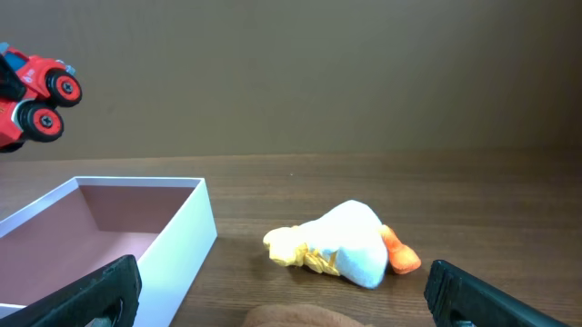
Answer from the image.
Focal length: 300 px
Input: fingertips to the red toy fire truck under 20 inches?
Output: yes
